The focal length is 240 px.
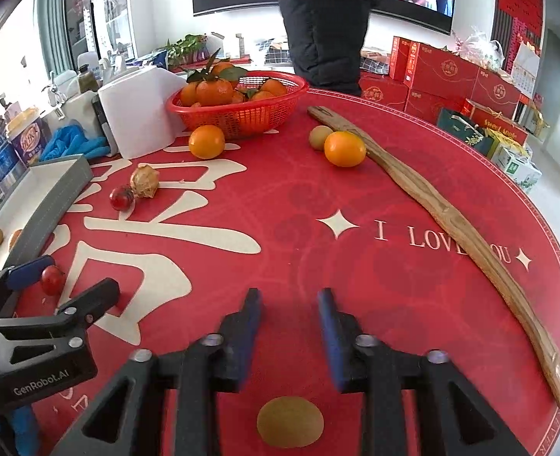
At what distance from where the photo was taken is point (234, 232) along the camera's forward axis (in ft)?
0.529

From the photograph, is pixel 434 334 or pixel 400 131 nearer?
pixel 434 334

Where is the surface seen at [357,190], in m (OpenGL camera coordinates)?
(0.064, 0.032, -0.189)

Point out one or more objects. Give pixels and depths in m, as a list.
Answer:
- small round brownish-yellow fruit (290, 422): 0.068 m
- long curved wooden backscratcher (442, 217): 0.156 m

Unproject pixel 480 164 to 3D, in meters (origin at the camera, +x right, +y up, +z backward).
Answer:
(0.273, 0.090, -0.232)

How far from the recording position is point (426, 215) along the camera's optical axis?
6.65 inches

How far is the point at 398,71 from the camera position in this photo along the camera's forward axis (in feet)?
3.423

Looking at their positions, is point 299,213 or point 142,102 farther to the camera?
point 142,102

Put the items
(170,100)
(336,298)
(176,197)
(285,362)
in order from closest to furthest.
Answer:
(285,362) < (336,298) < (176,197) < (170,100)

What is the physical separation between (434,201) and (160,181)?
247 millimetres

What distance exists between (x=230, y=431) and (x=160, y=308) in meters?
0.081

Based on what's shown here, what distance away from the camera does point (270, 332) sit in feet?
0.381

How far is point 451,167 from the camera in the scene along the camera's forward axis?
0.719 ft

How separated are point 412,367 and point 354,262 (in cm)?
8.6

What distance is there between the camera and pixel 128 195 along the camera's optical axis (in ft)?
0.565

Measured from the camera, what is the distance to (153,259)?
0.484 ft

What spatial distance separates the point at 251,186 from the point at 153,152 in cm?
14.9

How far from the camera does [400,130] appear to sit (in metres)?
0.271
